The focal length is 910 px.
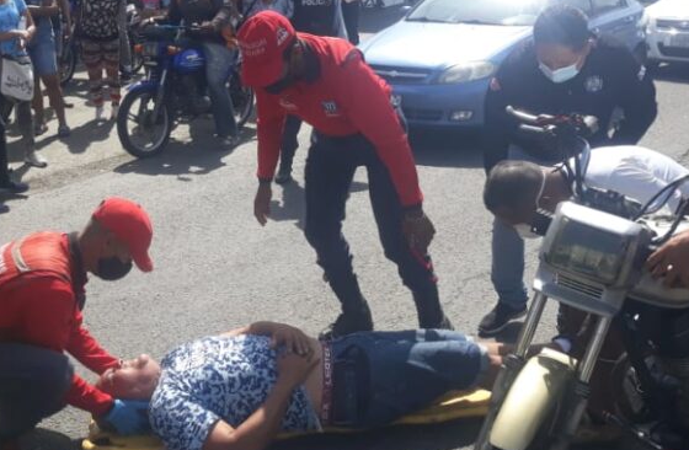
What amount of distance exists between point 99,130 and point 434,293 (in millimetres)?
5865

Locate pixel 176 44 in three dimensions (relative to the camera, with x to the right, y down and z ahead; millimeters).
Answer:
(-1618, -1735, 8803)

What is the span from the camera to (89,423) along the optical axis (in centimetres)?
387

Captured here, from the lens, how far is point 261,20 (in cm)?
382

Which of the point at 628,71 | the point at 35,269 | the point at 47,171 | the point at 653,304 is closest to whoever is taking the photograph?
the point at 653,304

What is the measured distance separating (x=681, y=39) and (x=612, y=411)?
10358mm

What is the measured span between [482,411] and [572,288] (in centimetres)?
131

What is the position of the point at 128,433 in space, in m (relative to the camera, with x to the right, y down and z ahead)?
(-0.86, 0.83, 3.62)

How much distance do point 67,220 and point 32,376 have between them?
353 cm

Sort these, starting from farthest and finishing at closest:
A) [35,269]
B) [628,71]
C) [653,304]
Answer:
[628,71] → [35,269] → [653,304]

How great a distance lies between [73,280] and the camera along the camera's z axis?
3423 millimetres

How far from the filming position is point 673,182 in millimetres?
2934

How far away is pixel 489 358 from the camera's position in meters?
3.72

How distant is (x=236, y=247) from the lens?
19.7 ft

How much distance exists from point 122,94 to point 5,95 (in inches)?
150

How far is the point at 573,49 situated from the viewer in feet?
13.8

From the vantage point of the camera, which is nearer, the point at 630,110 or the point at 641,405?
the point at 641,405

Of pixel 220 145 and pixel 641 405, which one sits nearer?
pixel 641 405

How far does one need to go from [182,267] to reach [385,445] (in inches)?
94.8

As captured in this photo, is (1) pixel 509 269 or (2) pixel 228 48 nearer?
(1) pixel 509 269

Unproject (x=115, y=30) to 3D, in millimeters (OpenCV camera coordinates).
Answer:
(-2398, -2037, 9542)

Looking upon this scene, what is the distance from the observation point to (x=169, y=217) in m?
6.69

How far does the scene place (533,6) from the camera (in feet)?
30.4
